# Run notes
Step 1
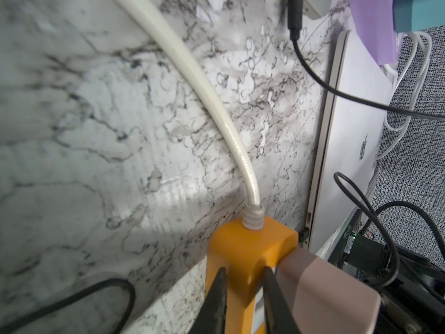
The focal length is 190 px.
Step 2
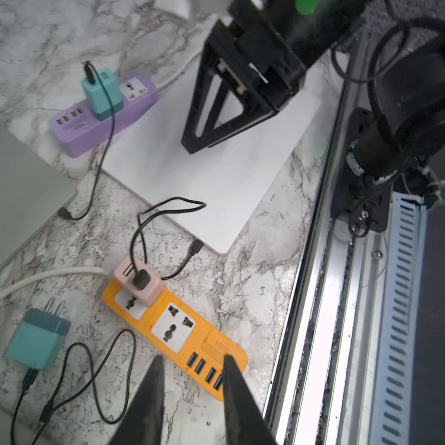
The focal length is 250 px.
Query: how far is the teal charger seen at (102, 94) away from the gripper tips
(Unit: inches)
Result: 12.7 in
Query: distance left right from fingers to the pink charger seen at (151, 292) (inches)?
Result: 1.2 in left
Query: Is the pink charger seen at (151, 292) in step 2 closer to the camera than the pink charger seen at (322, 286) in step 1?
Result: No
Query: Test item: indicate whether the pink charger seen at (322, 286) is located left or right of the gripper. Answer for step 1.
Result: Right
